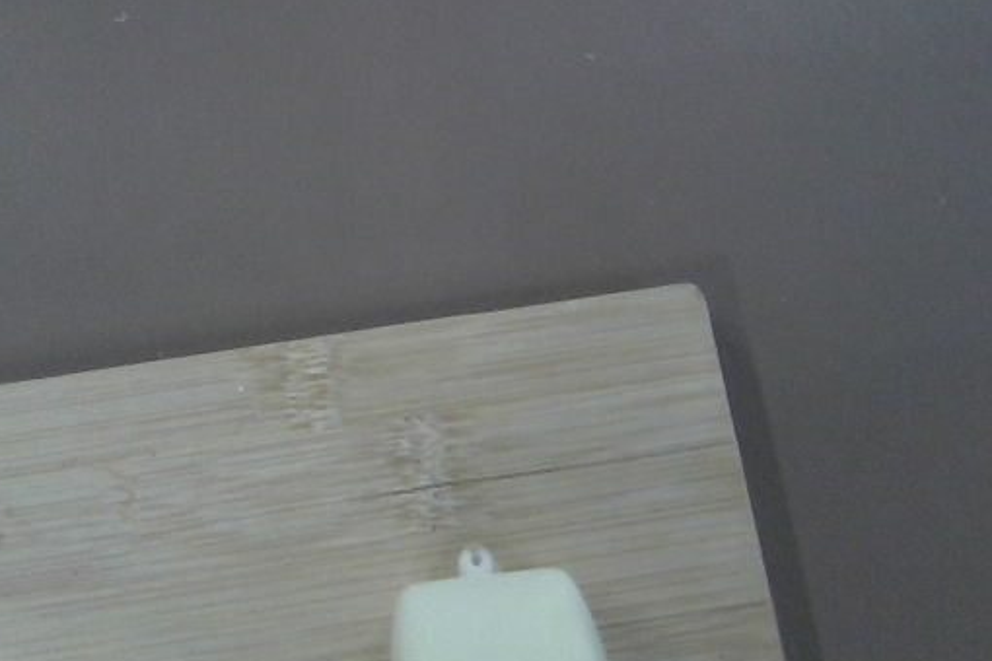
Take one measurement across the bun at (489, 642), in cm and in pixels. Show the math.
True size ≈ 3.5 cm
Edge pixels: (391, 642), (602, 642)
Size in pixels = 602 − 391 = 211 px
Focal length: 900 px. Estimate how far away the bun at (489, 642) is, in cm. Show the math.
Distance from the camera = focal length × true size / size in pixels = 900 × 3.5 / 211 = 14.9 cm
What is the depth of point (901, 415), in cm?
20.2
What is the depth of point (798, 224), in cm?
21.1
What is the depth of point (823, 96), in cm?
21.8
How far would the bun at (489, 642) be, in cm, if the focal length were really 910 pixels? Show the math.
Distance from the camera = focal length × true size / size in pixels = 910 × 3.5 / 211 = 15.1 cm
